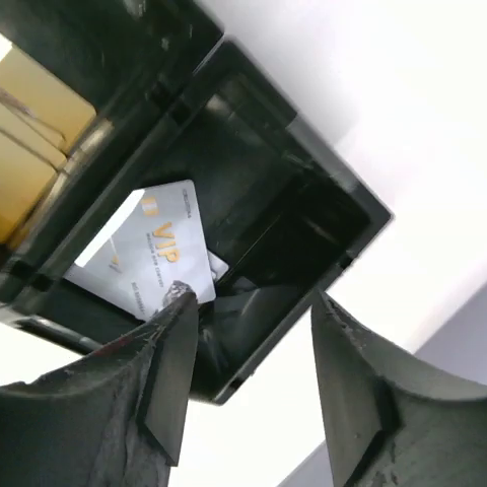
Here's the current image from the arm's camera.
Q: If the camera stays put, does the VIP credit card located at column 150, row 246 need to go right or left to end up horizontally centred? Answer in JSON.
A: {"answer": "right"}
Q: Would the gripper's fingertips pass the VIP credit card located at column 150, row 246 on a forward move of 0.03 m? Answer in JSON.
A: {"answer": false}
